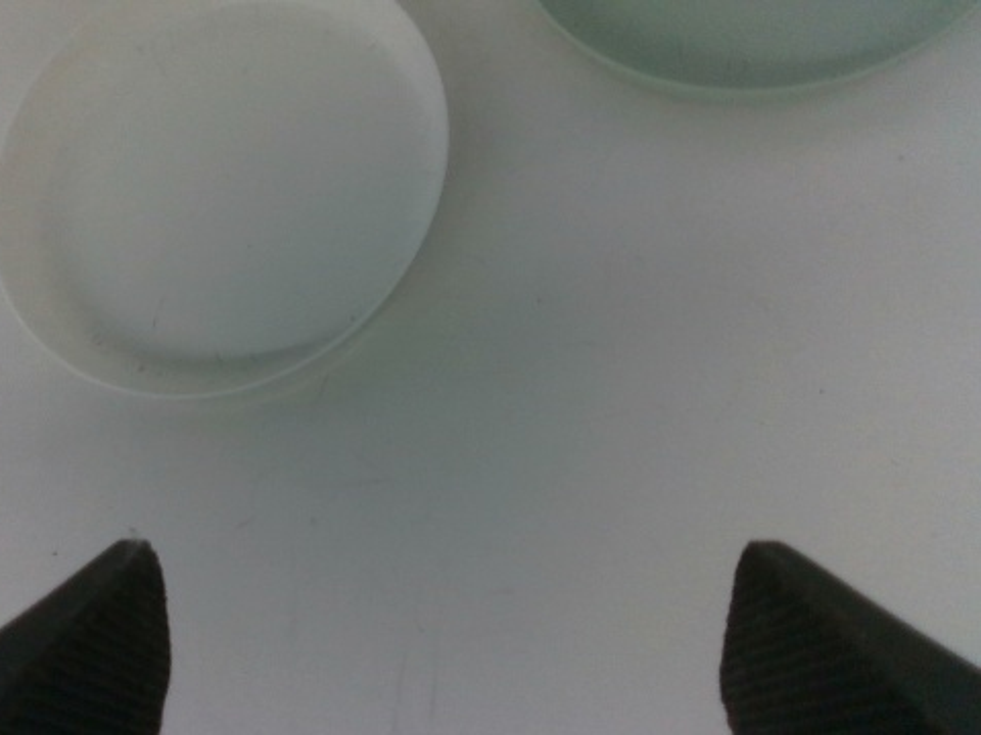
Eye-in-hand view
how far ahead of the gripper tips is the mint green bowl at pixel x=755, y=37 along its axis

Close to 26.4 cm.

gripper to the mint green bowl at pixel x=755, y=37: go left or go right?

Pretty sure it's right.

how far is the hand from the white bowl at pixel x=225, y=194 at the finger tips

I estimate 28.2 cm.

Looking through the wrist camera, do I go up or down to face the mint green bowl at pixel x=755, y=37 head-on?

Camera frame says up.

